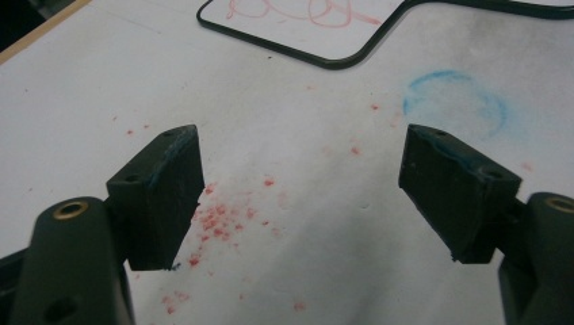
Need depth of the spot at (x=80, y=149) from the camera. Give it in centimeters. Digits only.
20.0
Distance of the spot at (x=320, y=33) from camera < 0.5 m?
Yes
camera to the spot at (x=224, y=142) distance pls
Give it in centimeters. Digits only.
17.1
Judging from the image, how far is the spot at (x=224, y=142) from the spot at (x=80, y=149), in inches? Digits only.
4.3
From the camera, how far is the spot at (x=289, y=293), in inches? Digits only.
4.7
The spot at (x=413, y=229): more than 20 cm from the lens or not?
No
